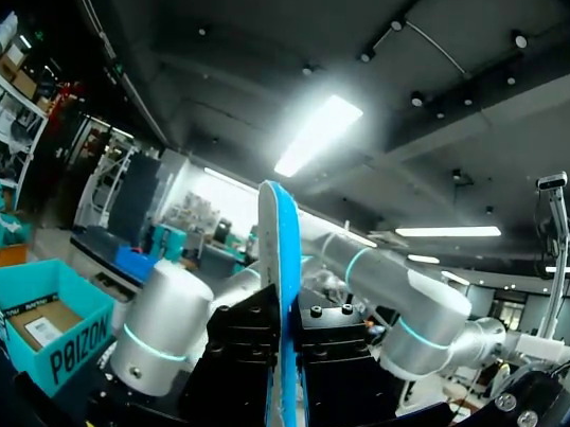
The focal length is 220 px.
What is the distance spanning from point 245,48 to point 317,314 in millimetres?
3091

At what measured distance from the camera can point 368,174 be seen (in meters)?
4.23

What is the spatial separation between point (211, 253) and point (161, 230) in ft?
1.91

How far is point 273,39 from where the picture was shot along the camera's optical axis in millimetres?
2006

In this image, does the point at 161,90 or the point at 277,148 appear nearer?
the point at 161,90

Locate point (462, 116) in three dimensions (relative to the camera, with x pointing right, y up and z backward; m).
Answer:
(1.726, 0.944, -1.509)

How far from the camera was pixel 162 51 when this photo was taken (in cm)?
228.5

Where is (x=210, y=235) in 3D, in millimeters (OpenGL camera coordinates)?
(-2127, -639, -6119)

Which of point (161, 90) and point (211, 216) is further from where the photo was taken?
point (211, 216)

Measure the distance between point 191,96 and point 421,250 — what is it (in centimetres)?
779.0

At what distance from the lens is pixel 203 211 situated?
618.8cm

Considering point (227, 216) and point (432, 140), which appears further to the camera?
point (227, 216)

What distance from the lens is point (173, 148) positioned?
6.06m

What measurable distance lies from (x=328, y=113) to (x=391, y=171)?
239.1cm

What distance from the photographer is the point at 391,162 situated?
10.050 ft

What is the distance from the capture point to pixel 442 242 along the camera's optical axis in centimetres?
500.9

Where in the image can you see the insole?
(281, 265)

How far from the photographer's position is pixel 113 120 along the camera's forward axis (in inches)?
134.87
